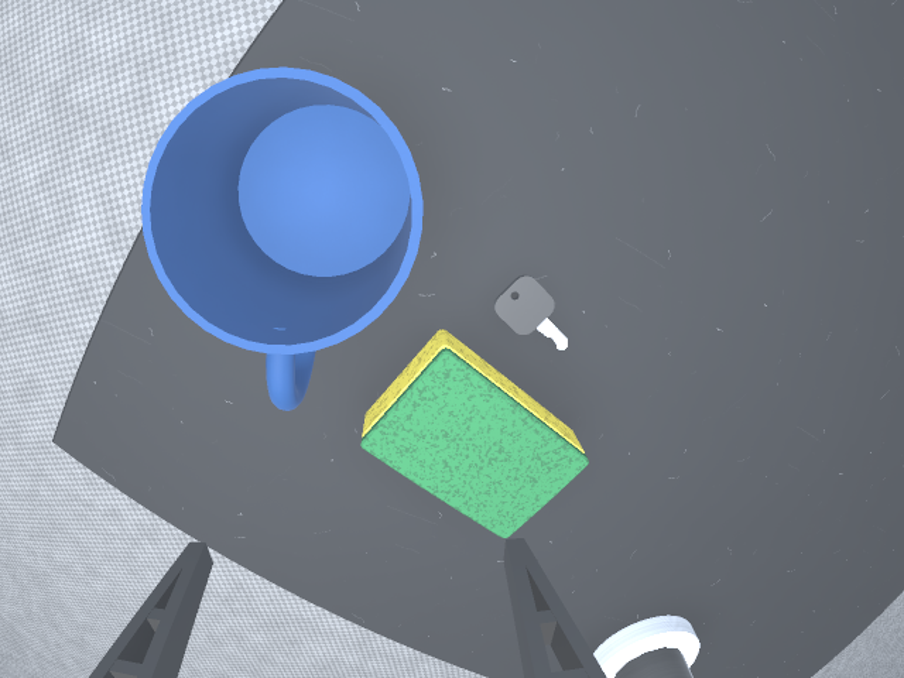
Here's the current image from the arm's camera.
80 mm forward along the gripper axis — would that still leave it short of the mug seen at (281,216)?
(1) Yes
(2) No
1
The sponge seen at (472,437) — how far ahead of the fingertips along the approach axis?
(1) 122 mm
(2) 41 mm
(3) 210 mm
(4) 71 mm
1
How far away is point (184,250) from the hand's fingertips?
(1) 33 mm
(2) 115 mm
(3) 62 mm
2
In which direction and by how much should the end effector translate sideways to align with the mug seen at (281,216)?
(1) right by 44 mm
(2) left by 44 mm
2
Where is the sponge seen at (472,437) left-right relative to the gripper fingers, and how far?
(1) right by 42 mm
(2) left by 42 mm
1
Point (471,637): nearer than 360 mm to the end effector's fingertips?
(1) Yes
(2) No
1
